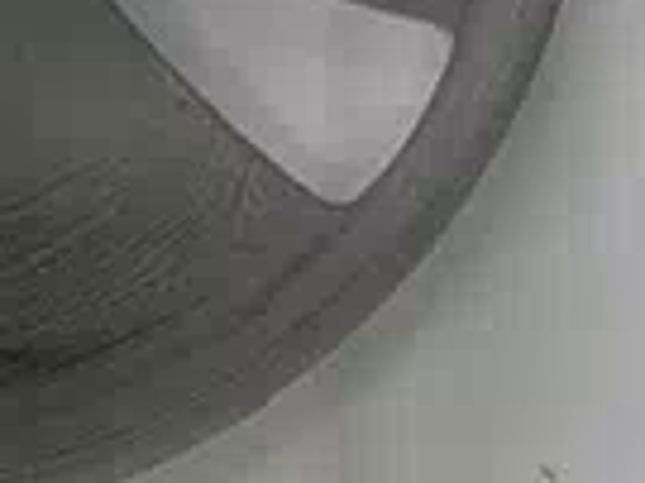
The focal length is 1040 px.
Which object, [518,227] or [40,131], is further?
[518,227]

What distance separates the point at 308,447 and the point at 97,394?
0.06m

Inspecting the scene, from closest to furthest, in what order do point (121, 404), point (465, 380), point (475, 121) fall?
point (121, 404)
point (475, 121)
point (465, 380)

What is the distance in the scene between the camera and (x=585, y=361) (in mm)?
246

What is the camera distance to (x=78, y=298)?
0.20m

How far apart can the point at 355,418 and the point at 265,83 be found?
0.08 metres

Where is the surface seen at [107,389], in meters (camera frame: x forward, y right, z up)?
(0.181, -0.039, -0.026)

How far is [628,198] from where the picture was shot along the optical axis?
25.6cm

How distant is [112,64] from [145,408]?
7.5 cm

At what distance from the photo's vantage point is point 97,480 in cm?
17.3

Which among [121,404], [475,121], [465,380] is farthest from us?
[465,380]

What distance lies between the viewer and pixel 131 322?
0.672 feet

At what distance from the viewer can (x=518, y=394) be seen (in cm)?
24.1

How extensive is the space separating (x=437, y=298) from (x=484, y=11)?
0.209 ft

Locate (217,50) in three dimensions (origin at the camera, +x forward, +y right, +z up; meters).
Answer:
(0.241, -0.025, 0.043)

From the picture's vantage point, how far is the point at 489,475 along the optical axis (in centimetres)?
23.5

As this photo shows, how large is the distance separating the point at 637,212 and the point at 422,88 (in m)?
0.06

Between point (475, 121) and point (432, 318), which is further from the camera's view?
point (432, 318)

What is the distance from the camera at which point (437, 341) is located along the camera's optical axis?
0.785 ft

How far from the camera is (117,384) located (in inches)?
7.14

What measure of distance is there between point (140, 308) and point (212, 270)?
0.02 meters

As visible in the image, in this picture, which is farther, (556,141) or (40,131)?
(556,141)

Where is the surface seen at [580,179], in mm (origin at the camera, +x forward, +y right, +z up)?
(255, 57, 13)
